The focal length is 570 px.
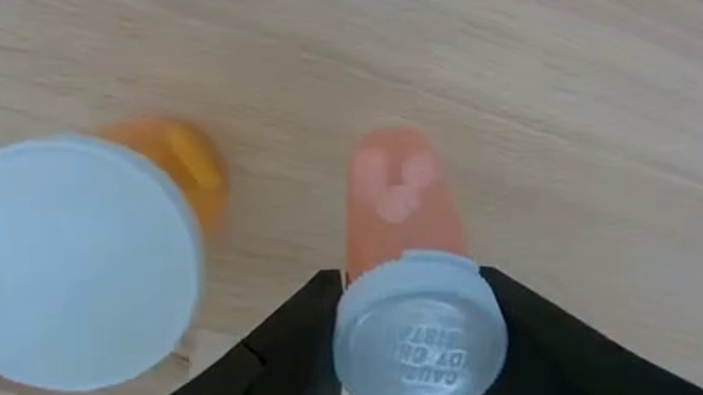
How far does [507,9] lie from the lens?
15.7cm

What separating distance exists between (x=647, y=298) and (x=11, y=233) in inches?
7.41

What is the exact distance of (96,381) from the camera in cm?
10.3

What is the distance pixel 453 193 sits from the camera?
6.90 inches

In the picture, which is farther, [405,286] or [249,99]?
[249,99]

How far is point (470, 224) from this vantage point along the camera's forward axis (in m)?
0.18

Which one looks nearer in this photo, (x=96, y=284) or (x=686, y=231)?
(x=96, y=284)

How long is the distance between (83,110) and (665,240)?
7.21 inches

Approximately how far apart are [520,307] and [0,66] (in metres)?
0.14

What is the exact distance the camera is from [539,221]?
181 mm

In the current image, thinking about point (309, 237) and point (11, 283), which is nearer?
point (11, 283)

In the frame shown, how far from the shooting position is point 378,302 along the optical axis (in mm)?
81

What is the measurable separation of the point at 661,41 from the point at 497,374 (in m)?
0.13

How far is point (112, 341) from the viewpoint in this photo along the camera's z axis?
10.2cm

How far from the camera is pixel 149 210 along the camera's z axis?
0.10 meters

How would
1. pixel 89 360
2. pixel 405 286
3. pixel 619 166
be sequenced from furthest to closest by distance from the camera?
pixel 619 166 → pixel 89 360 → pixel 405 286

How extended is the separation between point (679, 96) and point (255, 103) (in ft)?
0.42

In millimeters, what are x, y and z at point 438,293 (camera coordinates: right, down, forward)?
(12, 13, 80)

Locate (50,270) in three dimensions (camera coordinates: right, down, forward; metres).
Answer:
(-0.052, 0.013, 0.098)

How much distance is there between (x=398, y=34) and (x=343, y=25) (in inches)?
0.60

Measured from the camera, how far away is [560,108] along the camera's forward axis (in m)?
0.17

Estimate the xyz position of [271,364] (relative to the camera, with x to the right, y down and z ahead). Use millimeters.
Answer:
(-10, 20, 69)

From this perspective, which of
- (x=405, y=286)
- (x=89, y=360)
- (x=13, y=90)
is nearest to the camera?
(x=405, y=286)
